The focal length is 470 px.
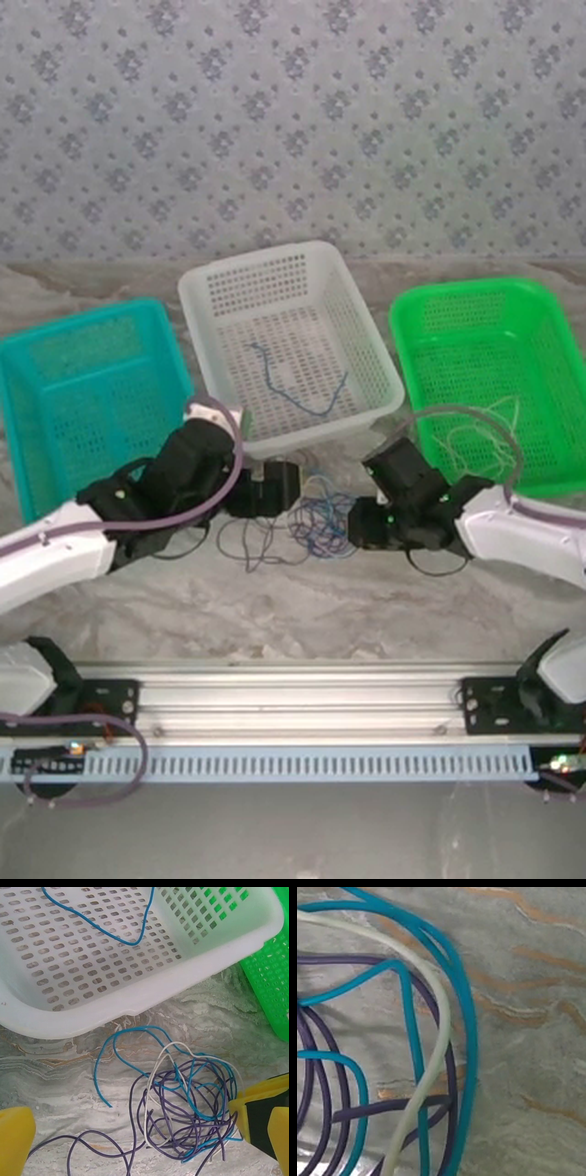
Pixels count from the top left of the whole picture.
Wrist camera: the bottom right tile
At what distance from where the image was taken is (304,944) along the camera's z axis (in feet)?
0.367

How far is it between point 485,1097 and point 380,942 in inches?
1.67

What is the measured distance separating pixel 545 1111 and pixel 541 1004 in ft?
0.075

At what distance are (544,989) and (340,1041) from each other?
0.048 metres

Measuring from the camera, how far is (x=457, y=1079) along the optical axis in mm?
106

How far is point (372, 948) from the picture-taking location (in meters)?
0.108

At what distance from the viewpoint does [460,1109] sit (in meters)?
0.105

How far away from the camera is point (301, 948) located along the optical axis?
112 mm

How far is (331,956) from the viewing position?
110 millimetres

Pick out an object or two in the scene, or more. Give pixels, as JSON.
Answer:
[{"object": "white strand", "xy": [418, 1104]}]

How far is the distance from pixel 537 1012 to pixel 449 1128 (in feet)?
0.104

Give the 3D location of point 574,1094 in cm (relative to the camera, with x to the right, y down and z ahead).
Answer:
(2.7, 1.3, 10.0)

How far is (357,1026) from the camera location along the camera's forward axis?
110 mm

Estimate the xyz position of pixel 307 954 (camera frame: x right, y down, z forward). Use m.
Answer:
(-0.033, -0.019, 0.112)

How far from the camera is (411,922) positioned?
4.08 inches
